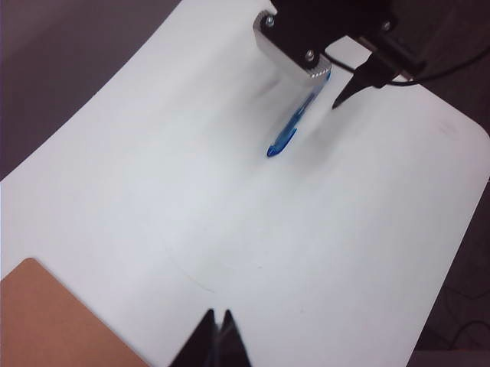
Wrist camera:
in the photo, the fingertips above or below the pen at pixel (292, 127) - below
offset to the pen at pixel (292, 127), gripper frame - right 5 centimetres / down 6 centimetres / forward 33 centimetres
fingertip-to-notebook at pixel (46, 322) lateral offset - left 18 centimetres
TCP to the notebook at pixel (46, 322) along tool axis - 15 centimetres
